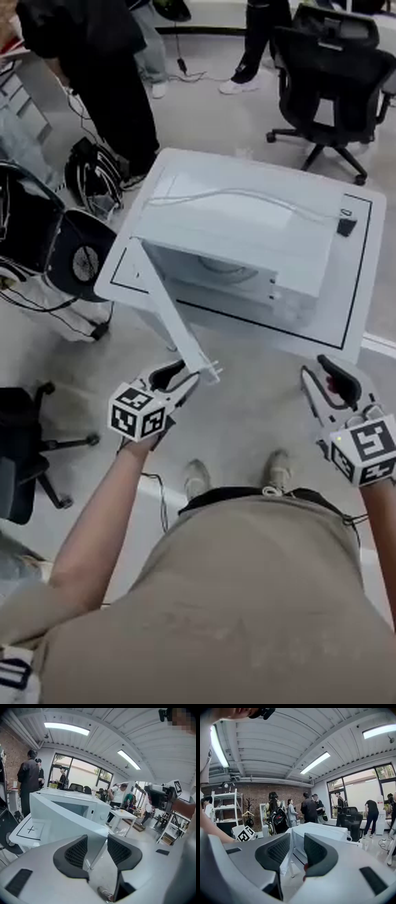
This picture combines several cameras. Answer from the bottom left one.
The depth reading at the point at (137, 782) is 4.74 m.
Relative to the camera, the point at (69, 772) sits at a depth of 2.64 m.
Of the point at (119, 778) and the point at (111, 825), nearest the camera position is the point at (111, 825).
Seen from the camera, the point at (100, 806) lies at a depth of 0.36 m.
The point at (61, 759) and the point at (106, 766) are 2.57 m apart.
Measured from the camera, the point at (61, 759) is 2.21 m away.
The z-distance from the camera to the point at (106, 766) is 3.10 m.
